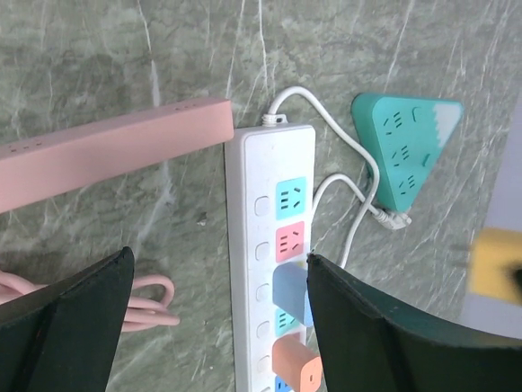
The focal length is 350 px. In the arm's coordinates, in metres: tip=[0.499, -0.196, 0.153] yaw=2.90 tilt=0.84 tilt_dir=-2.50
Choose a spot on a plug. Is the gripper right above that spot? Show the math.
Plug: pixel (289, 278)
Going straight down, the gripper lands at: (119, 200)
Gap right in the picture: about 0.129 m
Gap up in the picture: about -0.076 m
Picture right, in the arm's axes = (cos(yaw), sin(yaw)) = (cos(2.90), sin(2.90)) = (-0.971, 0.239)
Picture up, in the arm's axes = (-sin(yaw), cos(yaw)) = (-0.239, -0.971)
Move = gap right * picture right + gap up * picture up = 0.129 * (-0.971, 0.239) + (-0.076) * (-0.239, -0.971) = (-0.107, 0.105) m
New position = tip + move = (0.499, -0.196) + (-0.107, 0.105) = (0.392, -0.091) m
Distance to move = sqrt((-0.107)^2 + 0.105^2) = 0.150 m
Lined up (within 0.02 m)? 0.150 >= 0.02, so no
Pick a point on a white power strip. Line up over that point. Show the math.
White power strip: pixel (269, 161)
Going straight down, the gripper lands at: (119, 200)
Gap right in the picture: about 0.111 m
Gap up in the picture: about 0.025 m
Picture right, in the arm's axes = (cos(yaw), sin(yaw)) = (cos(2.90), sin(2.90)) = (-0.971, 0.239)
Picture up, in the arm's axes = (-sin(yaw), cos(yaw)) = (-0.239, -0.971)
Move = gap right * picture right + gap up * picture up = 0.111 * (-0.971, 0.239) + 0.025 * (-0.239, -0.971) = (-0.114, 0.002) m
New position = tip + move = (0.499, -0.196) + (-0.114, 0.002) = (0.385, -0.194) m
Distance to move = sqrt((-0.114)^2 + 0.002^2) = 0.114 m
Lined up before moving (within 0.02 m)? 0.114 >= 0.02, so no
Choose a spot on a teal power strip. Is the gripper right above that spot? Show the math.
Teal power strip: pixel (405, 132)
Going straight down, the gripper lands at: (119, 200)
Gap right in the picture: about 0.289 m
Gap up in the picture: about 0.048 m
Picture right, in the arm's axes = (cos(yaw), sin(yaw)) = (cos(2.90), sin(2.90)) = (-0.971, 0.239)
Picture up, in the arm's axes = (-sin(yaw), cos(yaw)) = (-0.239, -0.971)
Move = gap right * picture right + gap up * picture up = 0.289 * (-0.971, 0.239) + 0.048 * (-0.239, -0.971) = (-0.292, 0.022) m
New position = tip + move = (0.499, -0.196) + (-0.292, 0.022) = (0.207, -0.174) m
Distance to move = sqrt((-0.292)^2 + 0.022^2) = 0.293 m
Lined up (within 0.02 m)? 0.293 >= 0.02, so no
